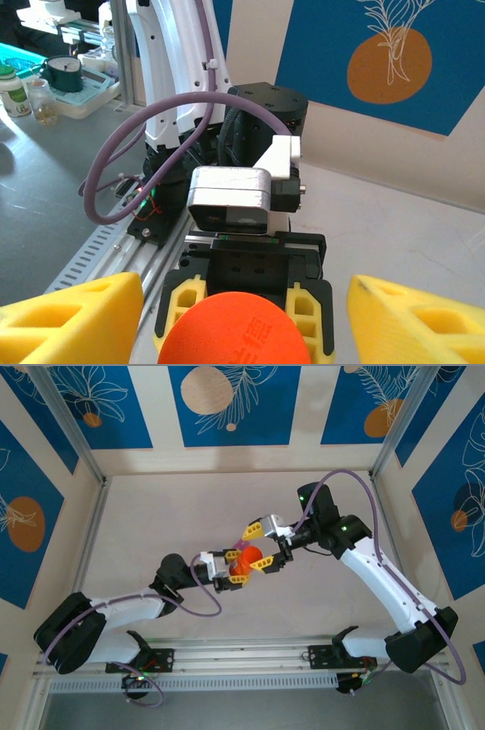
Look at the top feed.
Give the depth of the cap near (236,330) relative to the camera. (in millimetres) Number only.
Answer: 100
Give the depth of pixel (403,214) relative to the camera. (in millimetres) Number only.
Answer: 646
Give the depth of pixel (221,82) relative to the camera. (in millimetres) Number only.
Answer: 307
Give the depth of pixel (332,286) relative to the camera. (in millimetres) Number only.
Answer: 487
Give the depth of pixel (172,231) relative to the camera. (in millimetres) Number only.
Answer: 522
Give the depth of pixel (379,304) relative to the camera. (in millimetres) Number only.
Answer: 74
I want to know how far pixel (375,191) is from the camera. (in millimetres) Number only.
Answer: 689
